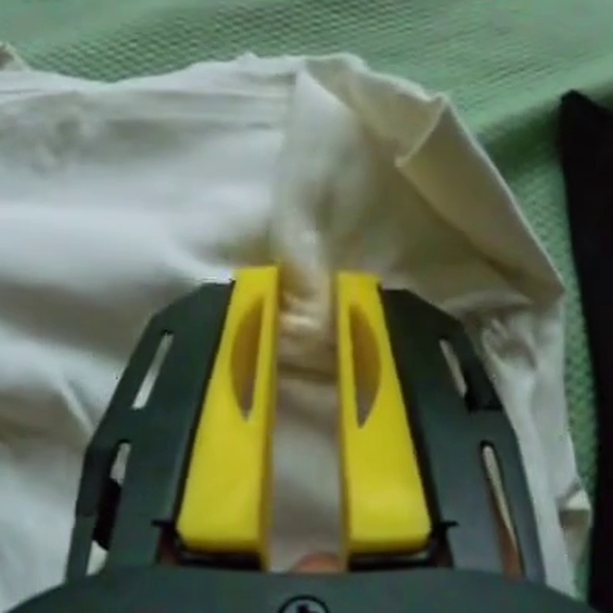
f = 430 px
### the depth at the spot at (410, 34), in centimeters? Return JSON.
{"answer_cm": 26.0}

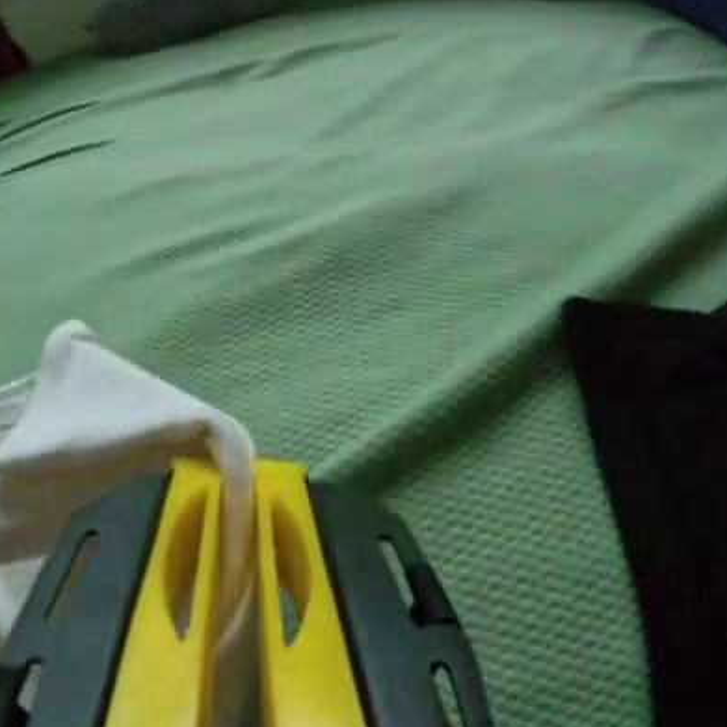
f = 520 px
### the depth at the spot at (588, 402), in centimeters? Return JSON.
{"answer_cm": 28.3}

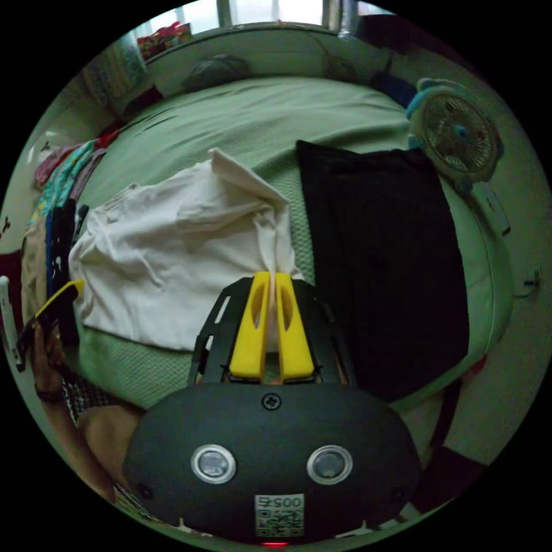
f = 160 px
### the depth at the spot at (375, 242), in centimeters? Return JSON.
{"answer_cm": 18.1}

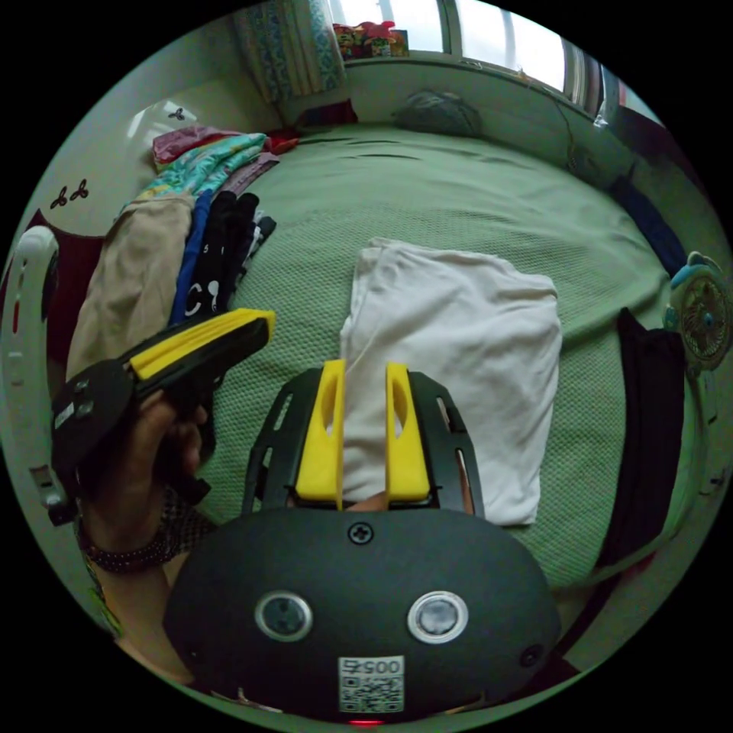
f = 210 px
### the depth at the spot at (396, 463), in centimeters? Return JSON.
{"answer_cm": 6.9}

